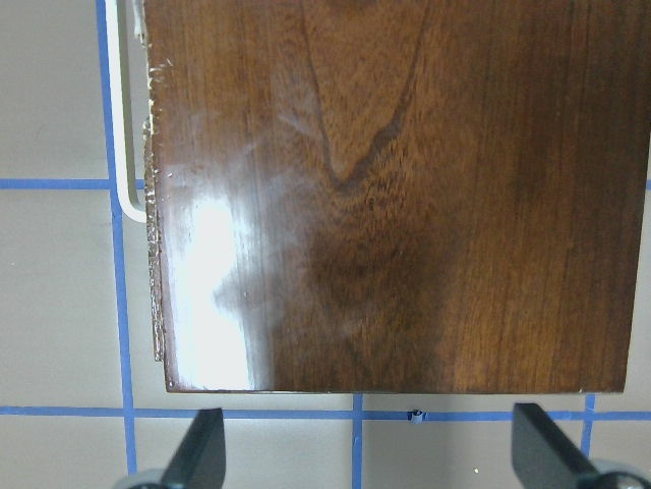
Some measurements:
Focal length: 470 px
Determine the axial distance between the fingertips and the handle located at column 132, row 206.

6.0 in

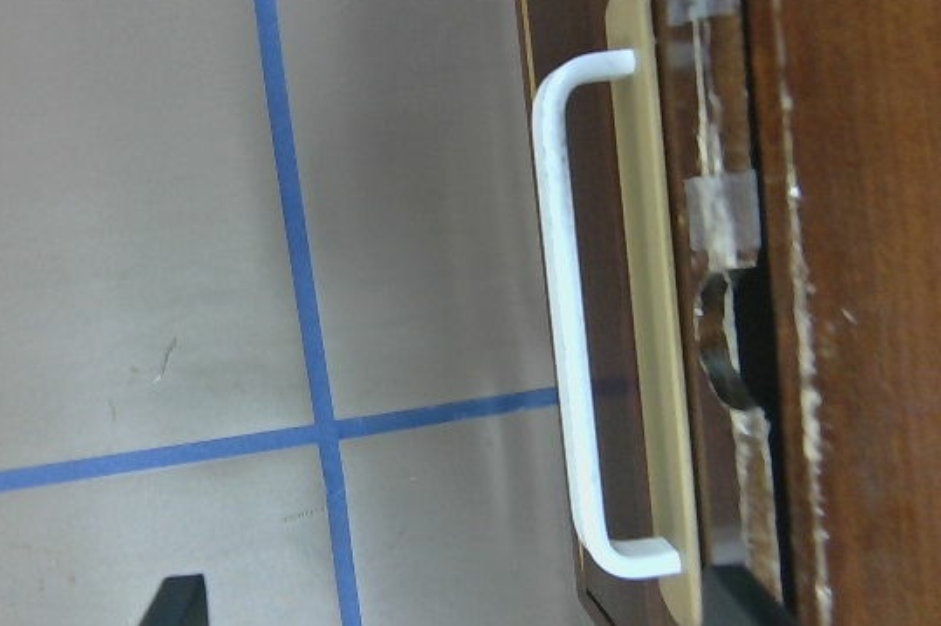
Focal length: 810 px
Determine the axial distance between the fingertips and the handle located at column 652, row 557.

3.7 in

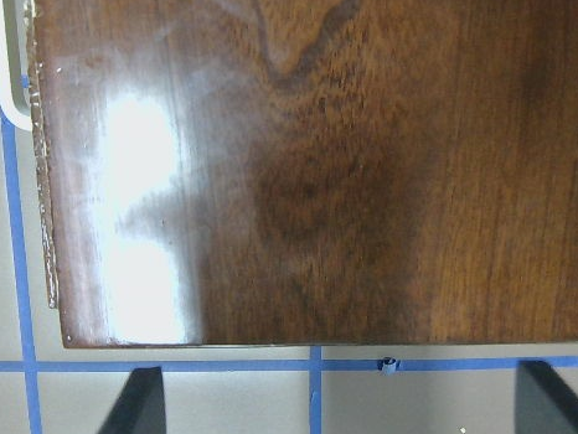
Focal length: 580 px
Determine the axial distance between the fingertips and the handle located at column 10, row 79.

5.4 in

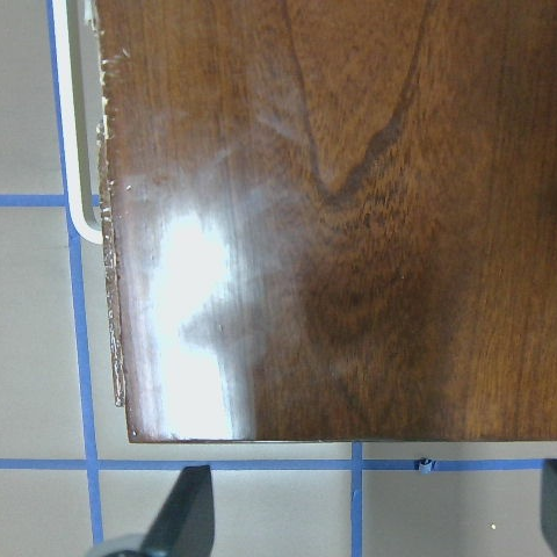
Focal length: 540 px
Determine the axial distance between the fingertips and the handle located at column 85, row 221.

5.6 in

